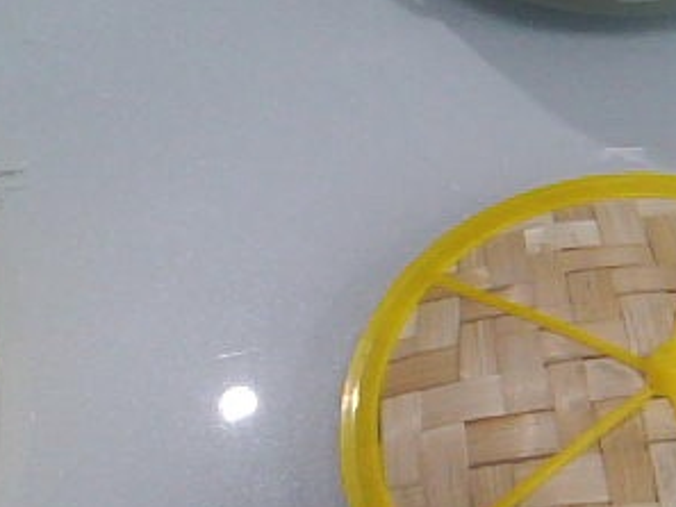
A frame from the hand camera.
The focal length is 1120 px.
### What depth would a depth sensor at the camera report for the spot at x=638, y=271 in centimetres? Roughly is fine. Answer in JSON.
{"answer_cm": 40}

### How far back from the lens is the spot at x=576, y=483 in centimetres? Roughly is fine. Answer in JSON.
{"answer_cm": 35}

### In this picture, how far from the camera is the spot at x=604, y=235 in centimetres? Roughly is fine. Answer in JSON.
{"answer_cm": 42}

